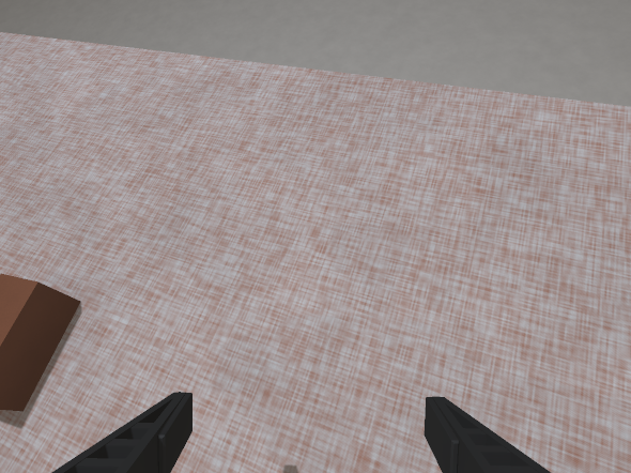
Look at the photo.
the block distance from fingertips ... 16.6 cm
the spot at (x=125, y=299) distance from fingertips ... 15.4 cm
TCP to the spot at (x=379, y=448) along tool axis ... 5.2 cm
